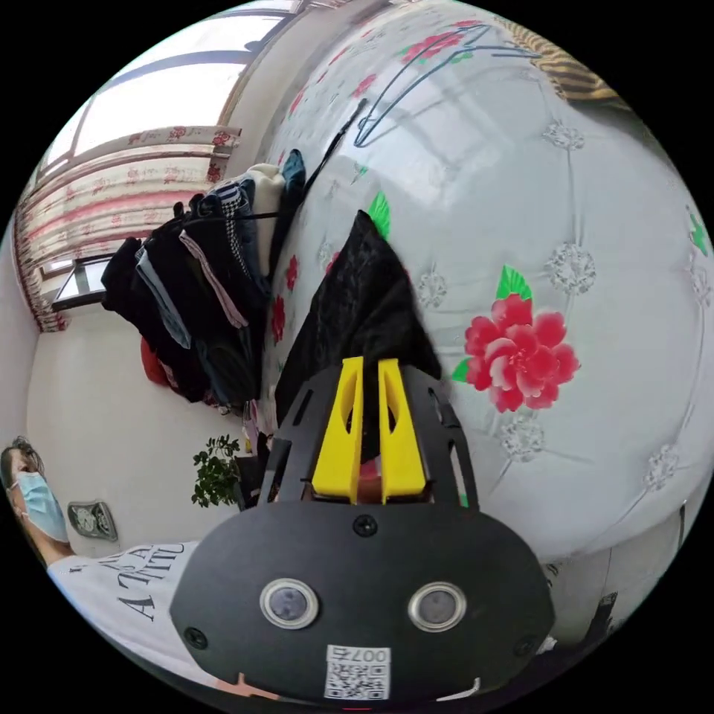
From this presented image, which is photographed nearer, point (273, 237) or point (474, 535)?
point (474, 535)

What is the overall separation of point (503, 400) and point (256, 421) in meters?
1.194

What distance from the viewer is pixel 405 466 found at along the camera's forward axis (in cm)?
6.4

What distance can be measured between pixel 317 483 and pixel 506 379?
0.459 feet

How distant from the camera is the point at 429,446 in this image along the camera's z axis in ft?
0.227

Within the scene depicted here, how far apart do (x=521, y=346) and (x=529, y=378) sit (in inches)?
0.88

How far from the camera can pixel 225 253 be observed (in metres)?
0.429

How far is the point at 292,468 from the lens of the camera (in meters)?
0.064

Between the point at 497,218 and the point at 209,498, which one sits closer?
the point at 497,218

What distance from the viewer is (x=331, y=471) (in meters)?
0.064

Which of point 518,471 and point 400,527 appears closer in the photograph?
point 400,527

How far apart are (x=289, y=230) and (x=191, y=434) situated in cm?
163.1

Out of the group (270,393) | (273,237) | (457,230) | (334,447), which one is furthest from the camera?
(270,393)

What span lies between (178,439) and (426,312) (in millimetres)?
1859

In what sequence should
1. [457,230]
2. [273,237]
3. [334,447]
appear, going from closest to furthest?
[334,447] → [457,230] → [273,237]

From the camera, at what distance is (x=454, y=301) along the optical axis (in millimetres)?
155

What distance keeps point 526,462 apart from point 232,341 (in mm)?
805

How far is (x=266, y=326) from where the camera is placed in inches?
27.67

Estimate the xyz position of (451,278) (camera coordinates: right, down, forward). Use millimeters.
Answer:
(79, -71, 154)

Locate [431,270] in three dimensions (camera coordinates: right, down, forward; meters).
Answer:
(0.067, -0.084, 0.169)

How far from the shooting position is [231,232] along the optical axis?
1.329 feet

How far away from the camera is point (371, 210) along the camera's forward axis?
0.728 ft

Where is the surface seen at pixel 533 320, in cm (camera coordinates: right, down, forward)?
(11.8, -2.9, 10.7)
